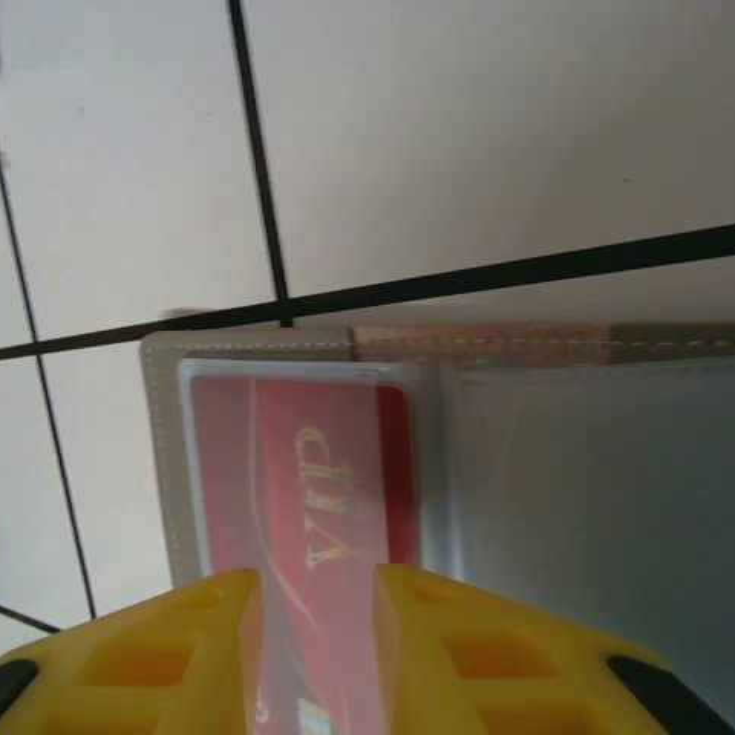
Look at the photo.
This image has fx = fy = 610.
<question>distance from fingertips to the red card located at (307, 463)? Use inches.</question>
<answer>1.1</answer>
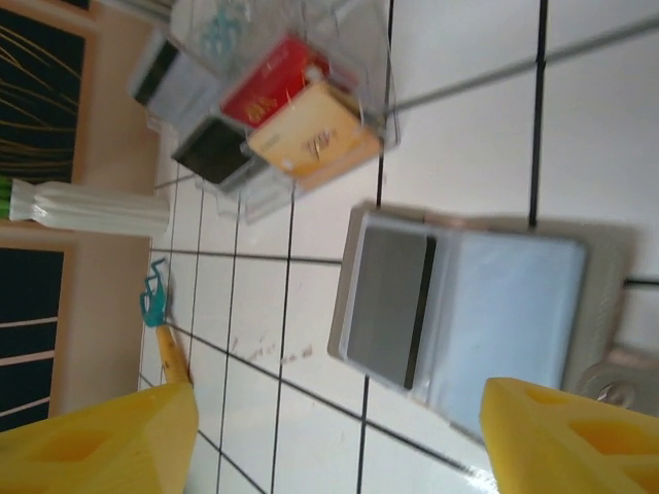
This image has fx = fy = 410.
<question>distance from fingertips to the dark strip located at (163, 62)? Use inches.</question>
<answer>11.7</answer>
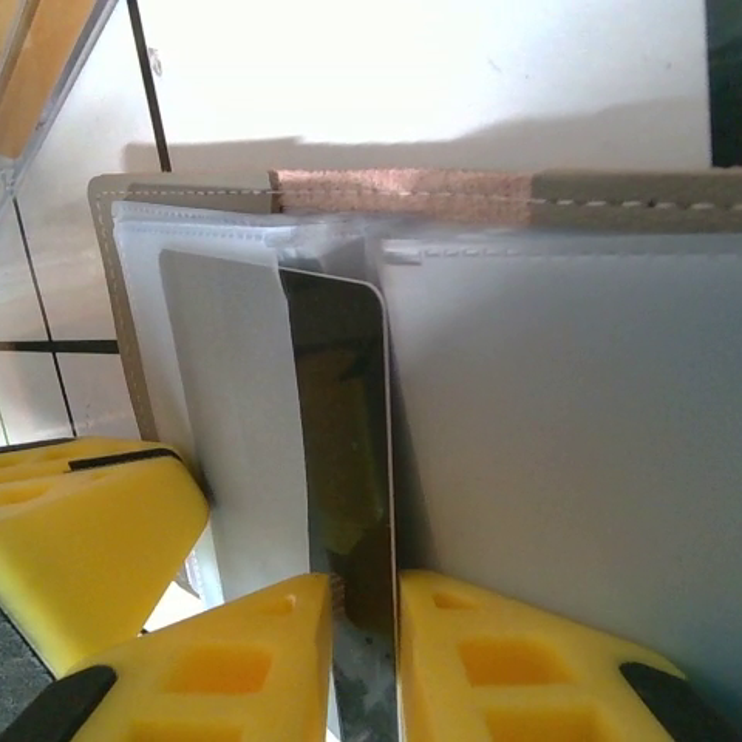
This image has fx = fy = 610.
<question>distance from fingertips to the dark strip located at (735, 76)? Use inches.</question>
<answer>3.1</answer>
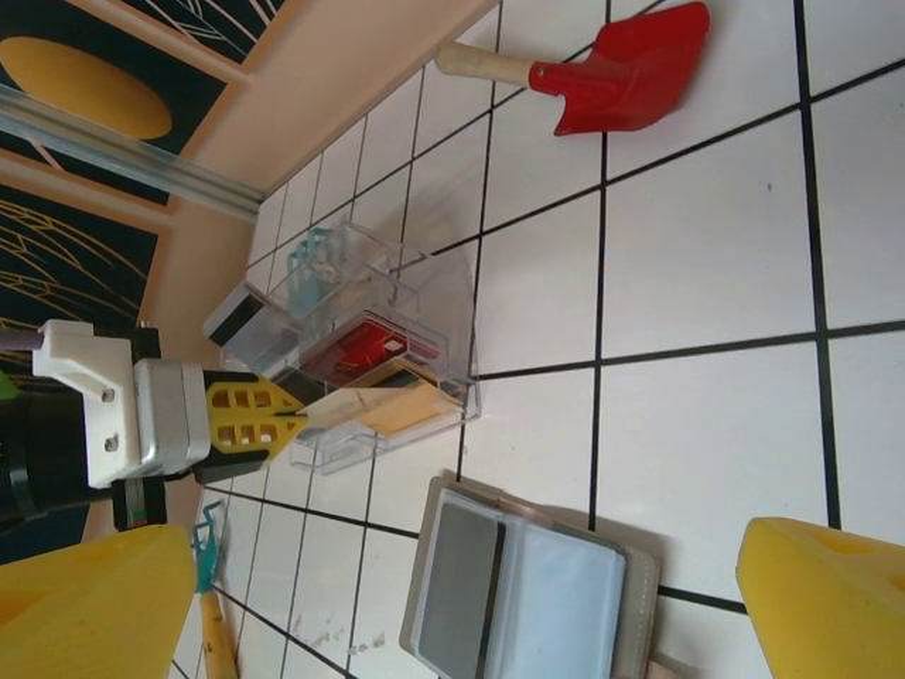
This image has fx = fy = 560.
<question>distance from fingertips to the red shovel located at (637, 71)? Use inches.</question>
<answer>11.2</answer>
